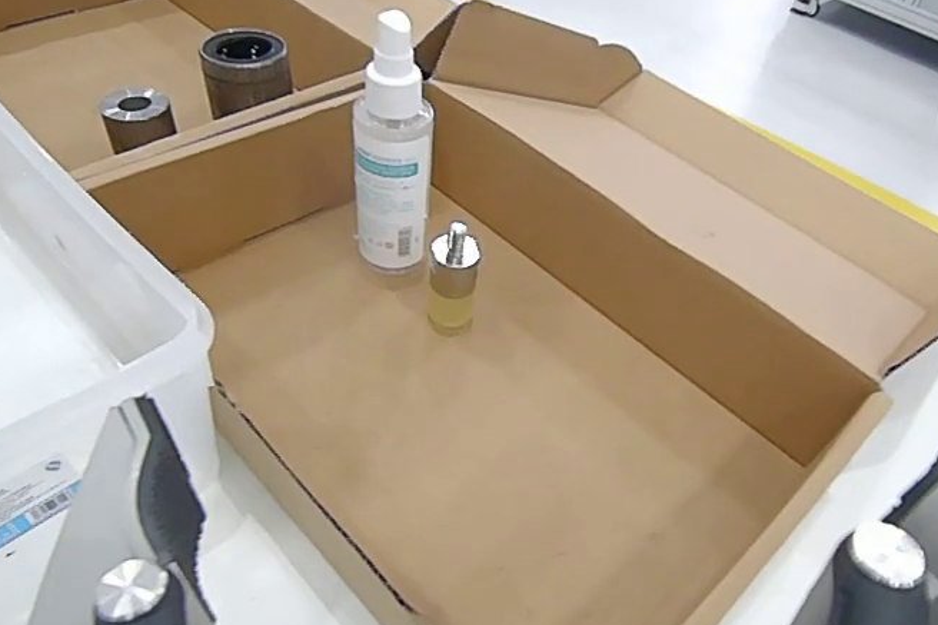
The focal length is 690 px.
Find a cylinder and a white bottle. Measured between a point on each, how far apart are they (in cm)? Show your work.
Cylinder: at (242, 65), depth ~ 39.9 cm
White bottle: at (395, 122), depth ~ 33.5 cm
Offset across the image ~ 11.9 cm
Depth offset = 39.9 - 33.5 = 6.4 cm
Total distance = sqrt(offset across the image**2 + depth offset**2) = sqrt(11.9**2 + 6.4**2) = 13.5 cm
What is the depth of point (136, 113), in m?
0.385
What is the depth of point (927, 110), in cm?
229.7
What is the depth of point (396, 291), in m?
0.396
